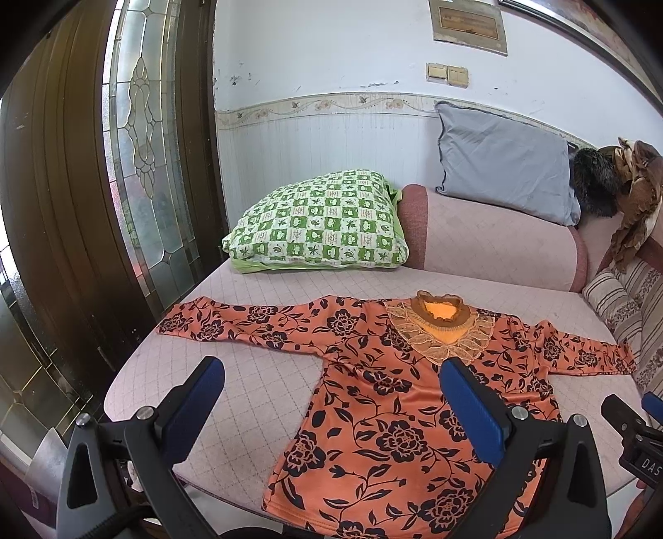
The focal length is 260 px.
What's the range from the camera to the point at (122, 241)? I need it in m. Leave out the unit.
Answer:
0.646
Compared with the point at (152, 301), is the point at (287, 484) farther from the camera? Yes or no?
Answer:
No.
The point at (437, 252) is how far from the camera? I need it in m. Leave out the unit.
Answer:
0.752
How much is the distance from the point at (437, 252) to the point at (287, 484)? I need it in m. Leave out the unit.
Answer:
0.734
